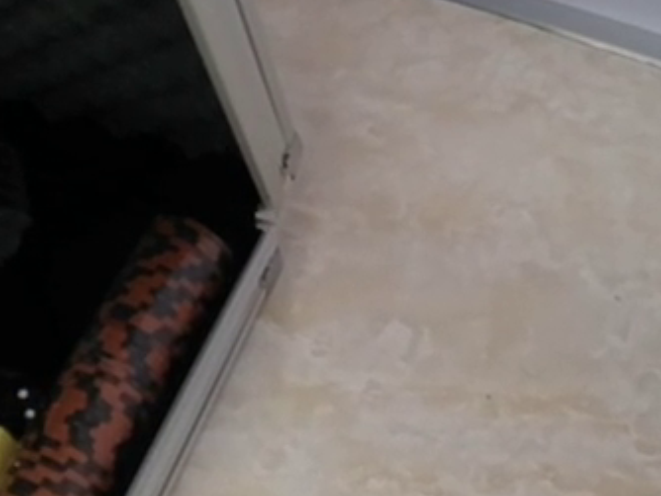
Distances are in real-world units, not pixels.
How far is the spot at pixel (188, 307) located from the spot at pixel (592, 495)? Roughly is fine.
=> Approx. 17 centimeters
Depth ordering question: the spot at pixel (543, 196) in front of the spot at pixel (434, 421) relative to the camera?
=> No
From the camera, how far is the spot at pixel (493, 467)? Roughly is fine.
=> Approx. 37 centimeters
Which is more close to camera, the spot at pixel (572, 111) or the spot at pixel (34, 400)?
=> The spot at pixel (34, 400)
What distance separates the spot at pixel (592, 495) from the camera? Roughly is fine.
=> Approx. 37 centimeters
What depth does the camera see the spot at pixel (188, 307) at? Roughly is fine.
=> Approx. 38 centimeters
